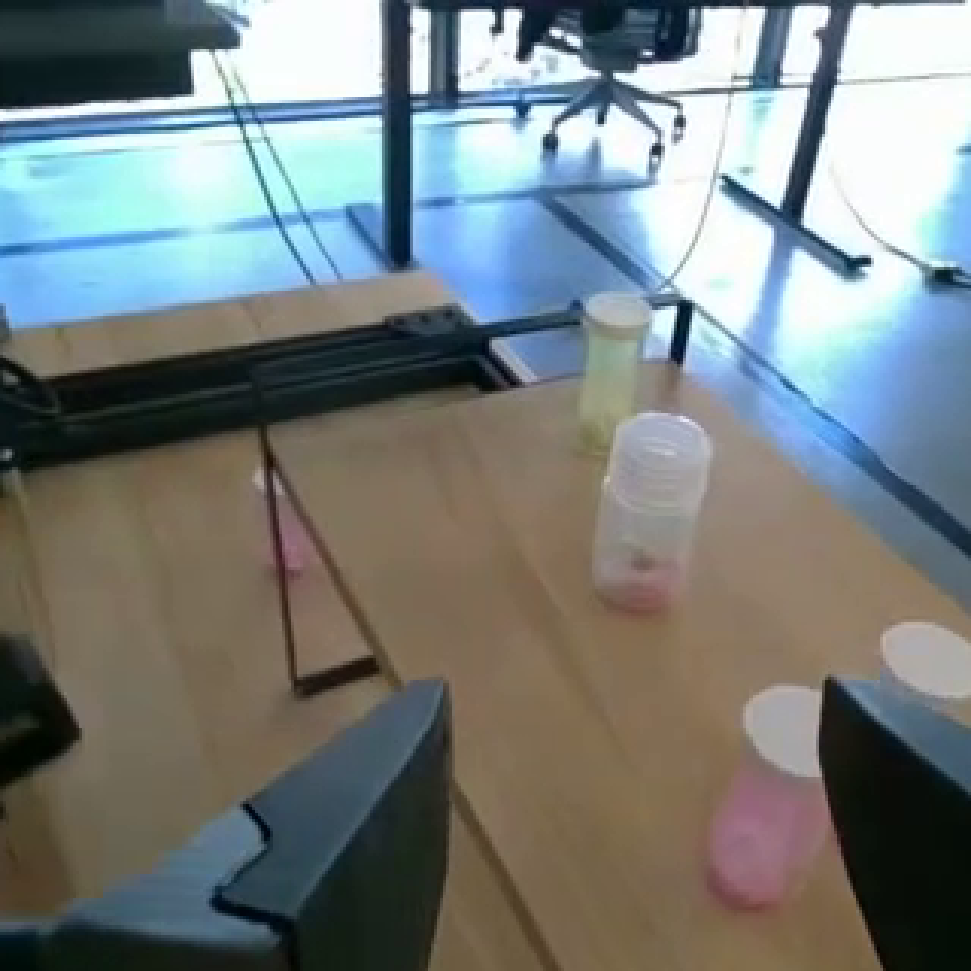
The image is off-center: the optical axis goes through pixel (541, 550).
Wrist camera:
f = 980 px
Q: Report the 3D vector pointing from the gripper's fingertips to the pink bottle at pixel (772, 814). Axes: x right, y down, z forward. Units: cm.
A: 3.9, 4.4, 12.2
